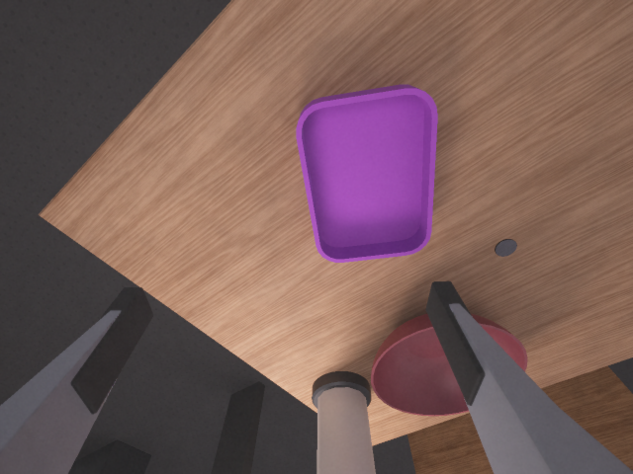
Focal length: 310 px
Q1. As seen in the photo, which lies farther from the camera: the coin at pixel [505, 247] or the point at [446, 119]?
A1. the coin at pixel [505, 247]

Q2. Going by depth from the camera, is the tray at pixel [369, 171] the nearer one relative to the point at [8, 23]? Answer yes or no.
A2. Yes

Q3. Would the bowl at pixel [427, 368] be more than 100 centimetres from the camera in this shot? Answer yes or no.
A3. No

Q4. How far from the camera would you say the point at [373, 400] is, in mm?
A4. I'd estimate 496 millimetres.

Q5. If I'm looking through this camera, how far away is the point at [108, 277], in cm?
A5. I'd say 124.8 centimetres.

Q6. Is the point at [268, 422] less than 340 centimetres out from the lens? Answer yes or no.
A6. Yes

